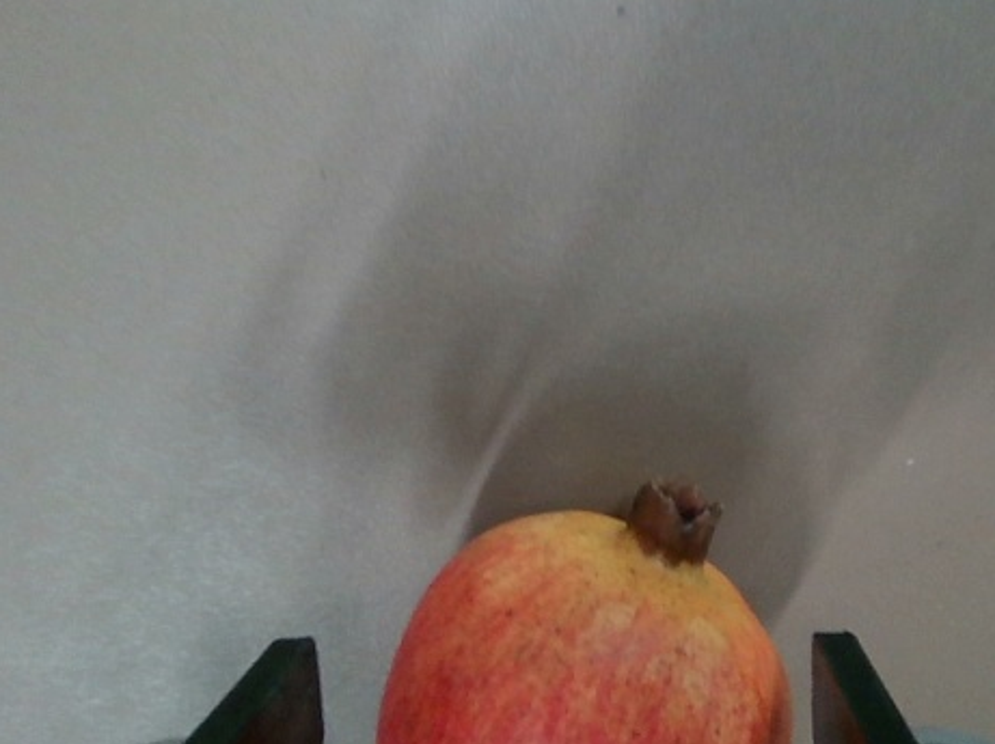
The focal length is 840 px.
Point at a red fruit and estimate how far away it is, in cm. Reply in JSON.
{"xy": [585, 699], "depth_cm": 13.6}
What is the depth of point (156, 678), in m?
0.191
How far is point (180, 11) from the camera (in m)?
0.163
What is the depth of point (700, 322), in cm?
18.9
